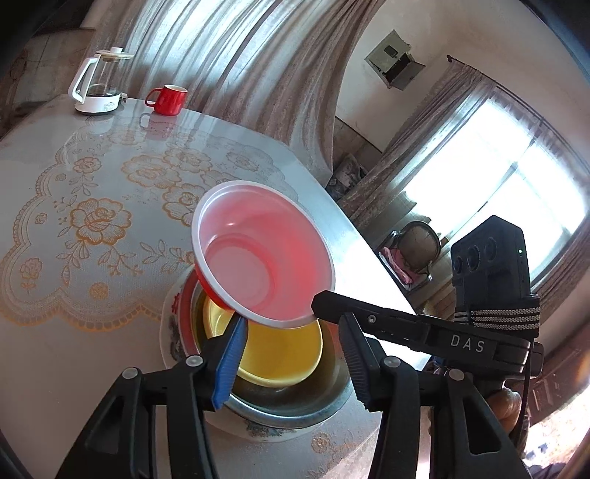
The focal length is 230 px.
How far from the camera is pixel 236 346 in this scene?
9.6 cm

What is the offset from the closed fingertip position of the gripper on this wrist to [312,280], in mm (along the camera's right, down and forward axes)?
(16, -16, 51)

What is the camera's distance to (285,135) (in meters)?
1.63

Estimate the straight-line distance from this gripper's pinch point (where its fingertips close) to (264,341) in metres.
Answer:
0.10

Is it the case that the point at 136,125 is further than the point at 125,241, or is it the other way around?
the point at 136,125

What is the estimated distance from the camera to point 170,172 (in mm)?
346

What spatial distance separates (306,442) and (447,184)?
8.344 feet

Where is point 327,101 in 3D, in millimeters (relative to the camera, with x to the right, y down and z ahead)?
(303, -1343, 1604)

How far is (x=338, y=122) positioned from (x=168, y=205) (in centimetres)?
251.2

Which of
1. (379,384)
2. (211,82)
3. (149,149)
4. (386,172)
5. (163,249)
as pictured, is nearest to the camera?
(379,384)

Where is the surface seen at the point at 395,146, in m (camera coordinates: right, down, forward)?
(1.125, -1.214, 2.090)

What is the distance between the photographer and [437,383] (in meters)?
0.06

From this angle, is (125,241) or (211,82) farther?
(211,82)

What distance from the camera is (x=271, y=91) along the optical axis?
1.42 metres

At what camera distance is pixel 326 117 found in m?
1.72

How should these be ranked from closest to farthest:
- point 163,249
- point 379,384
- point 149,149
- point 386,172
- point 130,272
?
1. point 379,384
2. point 130,272
3. point 163,249
4. point 149,149
5. point 386,172

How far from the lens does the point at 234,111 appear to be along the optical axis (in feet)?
4.84

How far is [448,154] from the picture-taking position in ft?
6.00

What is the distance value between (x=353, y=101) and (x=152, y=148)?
242.7 cm

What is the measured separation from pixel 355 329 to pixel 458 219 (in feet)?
8.05

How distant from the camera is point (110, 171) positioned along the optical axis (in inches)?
10.15

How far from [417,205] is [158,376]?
8.400 ft

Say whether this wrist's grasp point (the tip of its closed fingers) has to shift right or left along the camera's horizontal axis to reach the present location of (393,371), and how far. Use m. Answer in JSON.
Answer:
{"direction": "right", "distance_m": 0.037}

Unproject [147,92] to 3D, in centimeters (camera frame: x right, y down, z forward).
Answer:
(-104.6, -118.8, 105.1)

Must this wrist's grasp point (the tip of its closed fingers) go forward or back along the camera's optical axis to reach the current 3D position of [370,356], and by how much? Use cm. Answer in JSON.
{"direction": "back", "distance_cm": 4.9}

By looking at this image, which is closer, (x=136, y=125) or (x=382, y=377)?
(x=382, y=377)

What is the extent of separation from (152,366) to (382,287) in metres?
0.49
